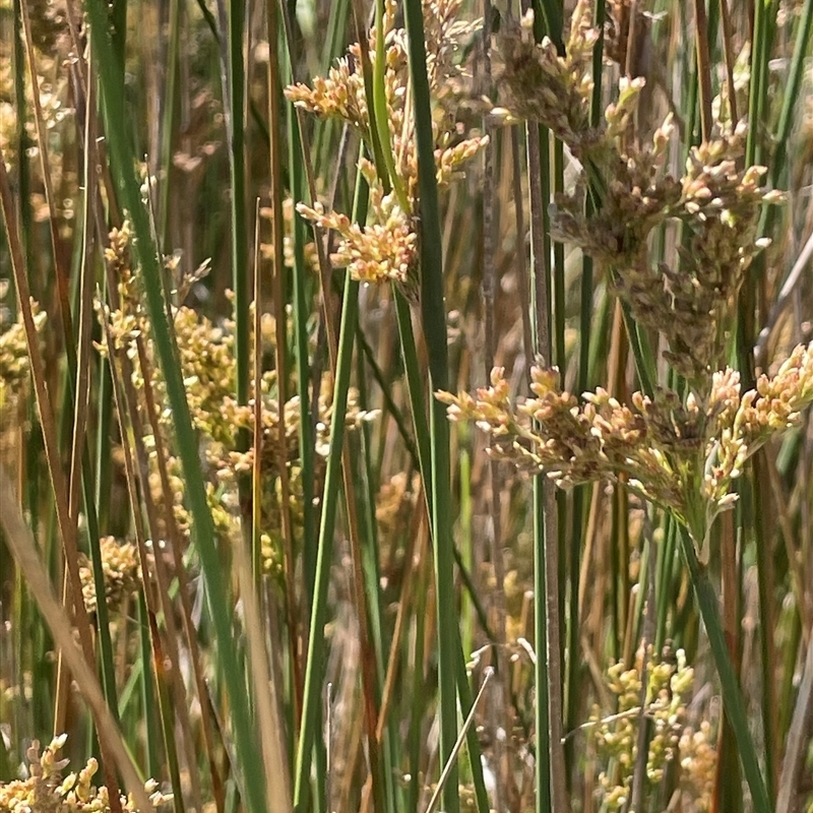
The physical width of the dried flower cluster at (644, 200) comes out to 4.9 cm.
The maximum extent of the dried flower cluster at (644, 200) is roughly 9.0 cm.
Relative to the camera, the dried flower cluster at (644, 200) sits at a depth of 38.5 cm.
